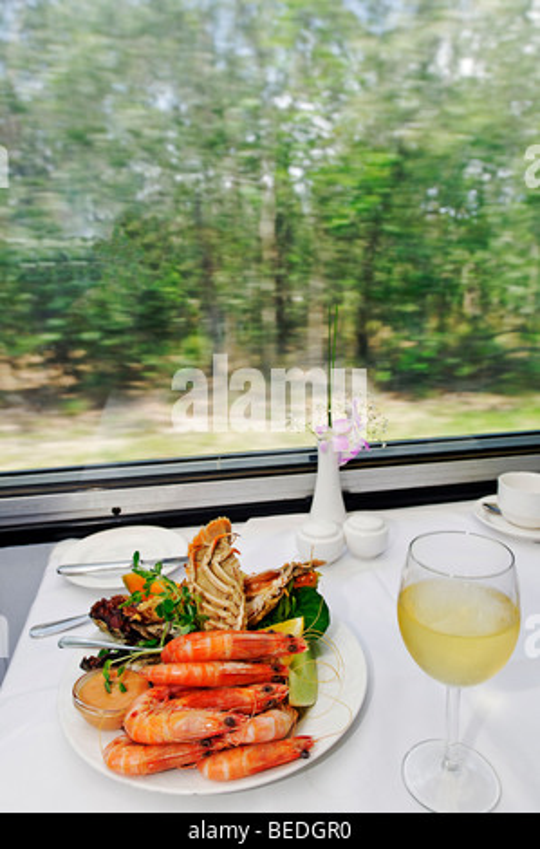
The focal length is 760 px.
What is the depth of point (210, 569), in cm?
70.4
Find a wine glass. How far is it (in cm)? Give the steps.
Pixel: (456, 654)
Edge pixels: (452, 810), (459, 531)
Size in the image = √((459 - 452)² + (810 - 531)²) = 279 px
Real size ≈ 20.1 cm
Depth = focal length · real size / size in the image = 760 · 20.1 / 279 = 54.8 cm
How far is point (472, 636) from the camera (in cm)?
53.3
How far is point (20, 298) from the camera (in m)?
0.99
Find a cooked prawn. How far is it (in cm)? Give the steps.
Pixel: (215, 674)
Edge pixels: (143, 674), (288, 672)
Size in the image = √((288 - 143)² + (674 - 672)²) = 145 px
Real size ≈ 11.4 cm
Depth = focal length · real size / size in the image = 760 · 11.4 / 145 = 59.8 cm
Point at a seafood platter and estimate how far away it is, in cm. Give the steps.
Pixel: (214, 674)
Edge pixels: (62, 714), (354, 638)
Size in the image = √((354 - 62)² + (714 - 638)²) = 302 px
Real size ≈ 24.2 cm
Depth = focal length · real size / size in the image = 760 · 24.2 / 302 = 60.9 cm
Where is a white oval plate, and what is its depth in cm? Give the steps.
Pixel: (315, 721)
Edge pixels: (83, 757), (365, 692)
Size in the image = √((365 - 83)² + (757 - 692)²) = 289 px
Real size ≈ 23.1 cm
Depth = focal length · real size / size in the image = 760 · 23.1 / 289 = 60.7 cm
